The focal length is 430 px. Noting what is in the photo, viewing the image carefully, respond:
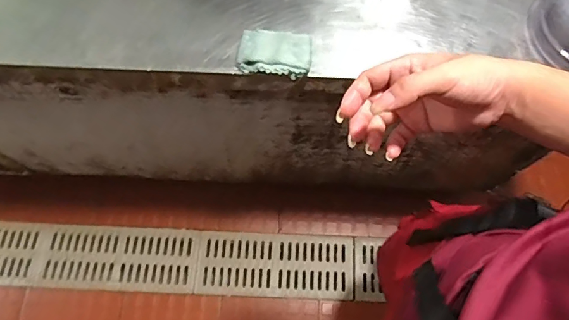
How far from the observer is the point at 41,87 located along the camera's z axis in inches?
31.93

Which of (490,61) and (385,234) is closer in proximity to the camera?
(490,61)

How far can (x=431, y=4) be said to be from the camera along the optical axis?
29.65 inches

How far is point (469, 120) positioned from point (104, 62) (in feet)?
1.949

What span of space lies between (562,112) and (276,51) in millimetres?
440

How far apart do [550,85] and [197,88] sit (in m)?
0.559

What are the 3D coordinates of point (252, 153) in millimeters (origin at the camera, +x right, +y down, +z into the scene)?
(-81, -15, 1083)

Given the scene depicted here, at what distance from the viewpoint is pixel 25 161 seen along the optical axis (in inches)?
47.88

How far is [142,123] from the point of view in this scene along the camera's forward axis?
0.950 meters

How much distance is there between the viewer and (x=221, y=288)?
135.9 centimetres

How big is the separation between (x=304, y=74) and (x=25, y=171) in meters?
1.025

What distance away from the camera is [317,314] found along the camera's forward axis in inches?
52.58

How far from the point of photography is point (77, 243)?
4.635 ft

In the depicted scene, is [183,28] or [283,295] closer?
[183,28]

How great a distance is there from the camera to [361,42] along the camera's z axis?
0.734 meters

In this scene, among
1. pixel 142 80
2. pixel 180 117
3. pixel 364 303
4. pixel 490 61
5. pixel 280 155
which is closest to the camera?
pixel 490 61

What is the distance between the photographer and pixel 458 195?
127.4 cm

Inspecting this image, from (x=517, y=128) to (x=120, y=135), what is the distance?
869mm

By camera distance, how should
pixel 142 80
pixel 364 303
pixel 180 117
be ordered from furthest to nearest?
pixel 364 303 → pixel 180 117 → pixel 142 80

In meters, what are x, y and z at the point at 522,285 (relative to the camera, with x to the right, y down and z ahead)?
(0.169, 0.089, 0.299)

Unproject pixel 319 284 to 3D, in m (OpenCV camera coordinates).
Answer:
(0.112, 0.401, 1.372)

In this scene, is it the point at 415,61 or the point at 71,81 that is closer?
the point at 415,61

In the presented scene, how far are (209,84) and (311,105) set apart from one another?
20.3cm
